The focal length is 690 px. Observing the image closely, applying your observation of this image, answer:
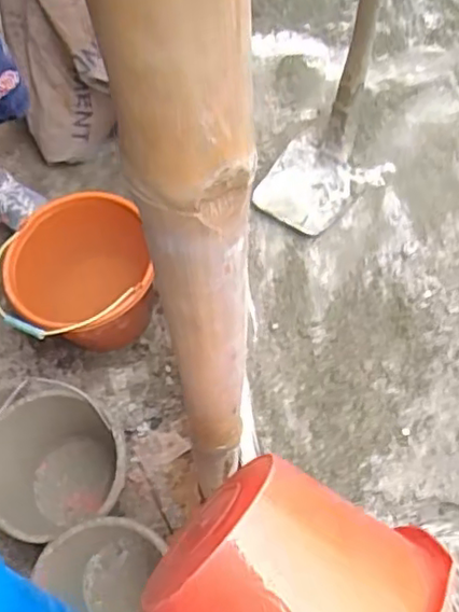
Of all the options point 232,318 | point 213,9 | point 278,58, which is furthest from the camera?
point 278,58

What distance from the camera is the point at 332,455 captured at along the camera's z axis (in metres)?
1.032

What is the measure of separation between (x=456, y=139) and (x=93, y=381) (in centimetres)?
87.5

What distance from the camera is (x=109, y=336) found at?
4.140 ft

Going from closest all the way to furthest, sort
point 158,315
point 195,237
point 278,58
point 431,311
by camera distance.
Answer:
point 195,237, point 431,311, point 158,315, point 278,58

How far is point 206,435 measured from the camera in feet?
2.283

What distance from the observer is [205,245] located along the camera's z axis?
1.115ft

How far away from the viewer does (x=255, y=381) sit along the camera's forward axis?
1111mm

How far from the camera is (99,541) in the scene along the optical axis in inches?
43.66

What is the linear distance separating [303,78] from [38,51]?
557mm

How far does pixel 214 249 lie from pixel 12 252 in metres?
0.979

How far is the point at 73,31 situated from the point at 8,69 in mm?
229

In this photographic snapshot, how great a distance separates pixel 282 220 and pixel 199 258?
100.6cm

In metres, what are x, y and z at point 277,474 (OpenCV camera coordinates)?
(0.038, 0.133, 0.539)

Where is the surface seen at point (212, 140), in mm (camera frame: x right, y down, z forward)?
(-7, -65, 276)

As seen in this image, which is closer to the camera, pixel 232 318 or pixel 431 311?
pixel 232 318

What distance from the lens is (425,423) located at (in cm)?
103.2

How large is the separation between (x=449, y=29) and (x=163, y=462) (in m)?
1.155

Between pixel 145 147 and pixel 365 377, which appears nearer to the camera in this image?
pixel 145 147

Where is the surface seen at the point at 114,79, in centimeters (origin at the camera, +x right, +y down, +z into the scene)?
(-4.2, -8.3, 25.5)

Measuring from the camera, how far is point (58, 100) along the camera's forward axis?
4.686 ft

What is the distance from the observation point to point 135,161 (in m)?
0.295

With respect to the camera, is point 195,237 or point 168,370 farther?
point 168,370
